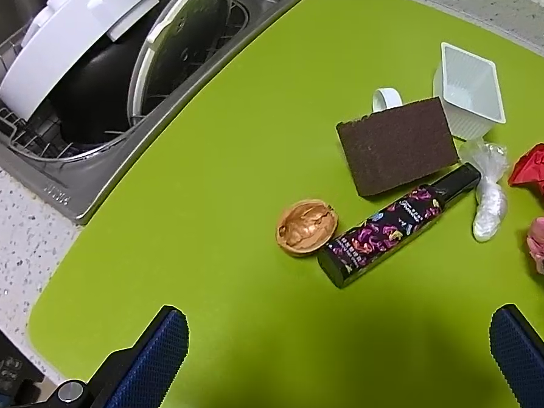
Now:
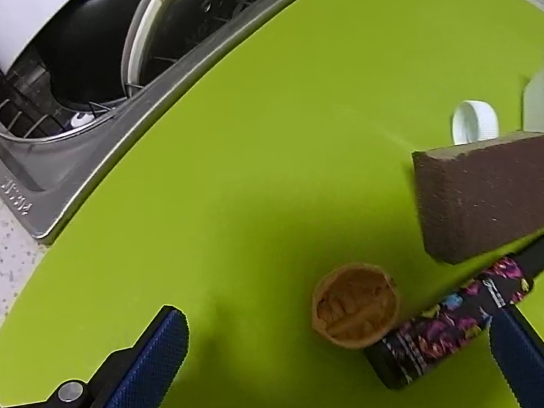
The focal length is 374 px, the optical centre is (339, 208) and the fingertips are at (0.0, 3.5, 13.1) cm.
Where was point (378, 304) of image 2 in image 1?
[322, 224]
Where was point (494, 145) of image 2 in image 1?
[390, 109]
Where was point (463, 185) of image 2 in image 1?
[371, 138]
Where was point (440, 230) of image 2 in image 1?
[361, 172]
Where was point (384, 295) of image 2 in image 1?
[327, 219]
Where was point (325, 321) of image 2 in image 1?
[285, 239]
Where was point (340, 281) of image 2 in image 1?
[294, 213]
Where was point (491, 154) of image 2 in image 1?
[390, 115]
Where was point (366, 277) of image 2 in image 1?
[312, 209]
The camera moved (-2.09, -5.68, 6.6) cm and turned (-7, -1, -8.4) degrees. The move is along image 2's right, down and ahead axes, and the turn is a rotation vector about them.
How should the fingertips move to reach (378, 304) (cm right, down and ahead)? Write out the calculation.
In image 1: (322, 224)
Lens distortion: small
Corrected for the turn = (322, 224) rotated by (7, 1, 8.4) degrees = (330, 176)
Disparity in y = 176 − 304 = -128 px
Pixels from centre = 176 − 208 = -32 px
Depth = (focal length × move down − pixels from centre × move ahead) / disparity = (374 × (-5.68) − (-32) × 6.6) / (-128) = (-2124.32 − (-211.2)) / (-128) = -1913.12 / (-128) = 14.9 cm
Right of the camera = (x − centre x) × depth / focal length = (378 − 339) × 14.9 / 374 = 1.6 cm
Down from the camera = (y − centre y) × depth / focal length = (304 − 208) × 14.9 / 374 = 3.8 cm
Offset = (right, down, depth) − fingertips = (1.6, 3.8, 14.9) − (0.0, 3.5, 13.1) = (1.6, 0.3, 1.8) cm
If I closed now, would that point be between the fingertips? no
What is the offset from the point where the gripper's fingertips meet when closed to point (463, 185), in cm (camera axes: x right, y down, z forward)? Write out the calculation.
In image 1: (371, 138)
Lens distortion: small
Corrected for the turn = (371, 138) rotated by (7, 1, 8.4) degrees = (392, 96)
Disparity in y = 96 − 185 = -89 px
Pixels from centre = 96 − 208 = -112 px
Depth = (focal length × move down − pixels from centre × move ahead) / disparity = (374 × (-5.68) − (-112) × 6.6) / (-89) = (-2124.32 − (-739.2)) / (-89) = -1385.12 / (-89) = 15.6 cm
Right of the camera ≈ 5.3 cm
Down from the camera ≈ -1.0 cm
Offset = (right, down, depth) − fingertips = (5.3, -1.0, 15.6) − (0.0, 3.5, 13.1) = (5.3, -4.5, 2.5) cm
If I closed now, would that point be between the fingertips? no
